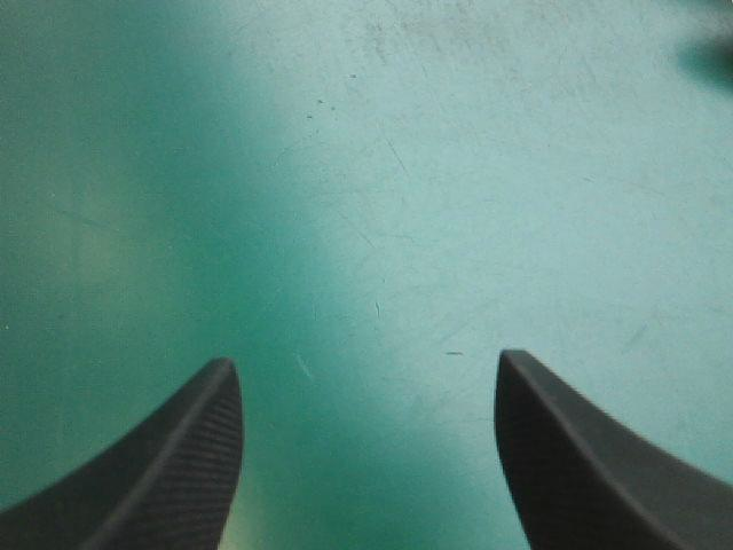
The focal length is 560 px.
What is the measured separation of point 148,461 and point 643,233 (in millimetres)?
321

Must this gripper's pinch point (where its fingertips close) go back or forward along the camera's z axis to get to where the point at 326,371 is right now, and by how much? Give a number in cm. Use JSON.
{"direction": "forward", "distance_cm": 20.5}

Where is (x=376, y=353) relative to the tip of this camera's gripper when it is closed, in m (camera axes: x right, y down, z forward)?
(0.007, 0.030, 0.206)

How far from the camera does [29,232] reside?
375 mm

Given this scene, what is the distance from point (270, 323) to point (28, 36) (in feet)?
0.977

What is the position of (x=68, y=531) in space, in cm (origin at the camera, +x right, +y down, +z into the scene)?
(-3.2, 3.1, 6.3)

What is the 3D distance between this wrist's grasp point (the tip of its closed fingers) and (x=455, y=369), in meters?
0.208

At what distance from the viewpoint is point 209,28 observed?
16.35 inches

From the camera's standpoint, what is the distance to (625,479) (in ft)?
0.233

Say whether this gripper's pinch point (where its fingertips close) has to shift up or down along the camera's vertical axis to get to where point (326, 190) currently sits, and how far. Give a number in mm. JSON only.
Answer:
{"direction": "up", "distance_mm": 68}

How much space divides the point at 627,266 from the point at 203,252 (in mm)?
254

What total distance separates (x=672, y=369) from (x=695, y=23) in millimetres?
229

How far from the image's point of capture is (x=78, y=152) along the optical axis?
39.1 centimetres

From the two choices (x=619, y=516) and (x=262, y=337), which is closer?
(x=619, y=516)

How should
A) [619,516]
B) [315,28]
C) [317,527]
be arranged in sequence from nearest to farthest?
[619,516]
[317,527]
[315,28]

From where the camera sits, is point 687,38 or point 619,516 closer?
point 619,516

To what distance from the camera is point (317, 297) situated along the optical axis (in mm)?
340

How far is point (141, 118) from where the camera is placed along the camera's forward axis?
1.297ft

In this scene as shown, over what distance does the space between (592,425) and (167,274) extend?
1.021ft

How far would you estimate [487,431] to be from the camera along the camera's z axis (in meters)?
0.306

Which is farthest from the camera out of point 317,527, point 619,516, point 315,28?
point 315,28

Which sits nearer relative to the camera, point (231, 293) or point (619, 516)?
point (619, 516)

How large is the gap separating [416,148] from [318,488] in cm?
21.1

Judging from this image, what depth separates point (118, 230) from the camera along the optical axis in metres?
0.369

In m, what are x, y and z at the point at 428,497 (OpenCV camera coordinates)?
(0.035, 0.132, 0.298)

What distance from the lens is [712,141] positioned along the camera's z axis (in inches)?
13.64

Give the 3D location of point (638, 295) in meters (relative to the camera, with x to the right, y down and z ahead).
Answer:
(0.156, 0.027, 0.321)
